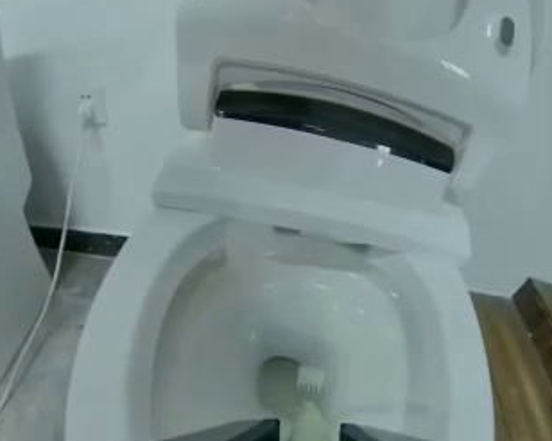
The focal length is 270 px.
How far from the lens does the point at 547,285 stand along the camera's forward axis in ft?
2.054

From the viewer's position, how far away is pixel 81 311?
1.994ft

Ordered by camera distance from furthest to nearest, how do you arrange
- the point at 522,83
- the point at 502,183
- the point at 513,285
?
the point at 513,285 > the point at 502,183 > the point at 522,83

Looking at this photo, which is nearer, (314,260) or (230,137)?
(230,137)

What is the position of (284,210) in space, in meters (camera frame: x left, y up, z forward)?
(-0.009, 0.011, 0.303)

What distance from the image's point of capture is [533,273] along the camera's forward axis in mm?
628

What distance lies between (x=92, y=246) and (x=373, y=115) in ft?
2.643

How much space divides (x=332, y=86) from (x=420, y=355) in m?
0.313

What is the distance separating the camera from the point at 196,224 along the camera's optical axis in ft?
0.980

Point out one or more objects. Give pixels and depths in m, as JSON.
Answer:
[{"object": "bowl", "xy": [119, 359], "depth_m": 0.175}]

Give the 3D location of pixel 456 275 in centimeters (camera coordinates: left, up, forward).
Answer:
(-22.4, -5.9, 28.8)

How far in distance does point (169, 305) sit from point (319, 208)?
0.190 meters

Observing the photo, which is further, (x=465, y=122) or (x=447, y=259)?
(x=447, y=259)

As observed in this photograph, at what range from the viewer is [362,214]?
30.9 centimetres

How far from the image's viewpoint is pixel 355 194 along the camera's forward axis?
314 millimetres

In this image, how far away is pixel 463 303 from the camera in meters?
0.250

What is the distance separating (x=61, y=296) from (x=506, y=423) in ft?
3.844

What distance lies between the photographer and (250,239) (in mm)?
358
